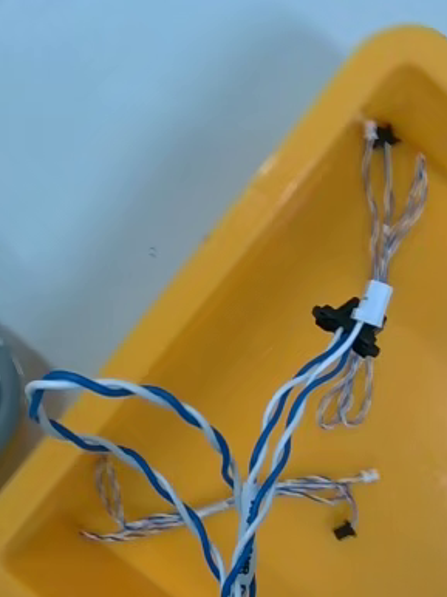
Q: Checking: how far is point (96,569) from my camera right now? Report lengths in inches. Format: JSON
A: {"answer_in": 12.1}
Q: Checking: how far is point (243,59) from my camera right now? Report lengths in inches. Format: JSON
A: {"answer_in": 12.4}
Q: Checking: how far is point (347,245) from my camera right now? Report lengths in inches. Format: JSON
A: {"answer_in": 12.4}
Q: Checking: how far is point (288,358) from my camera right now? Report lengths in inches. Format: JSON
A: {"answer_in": 12.5}
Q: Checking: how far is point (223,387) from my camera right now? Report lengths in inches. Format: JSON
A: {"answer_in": 12.6}
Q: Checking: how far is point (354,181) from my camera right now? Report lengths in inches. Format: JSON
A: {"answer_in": 12.3}
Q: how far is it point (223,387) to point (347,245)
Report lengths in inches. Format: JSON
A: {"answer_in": 3.8}
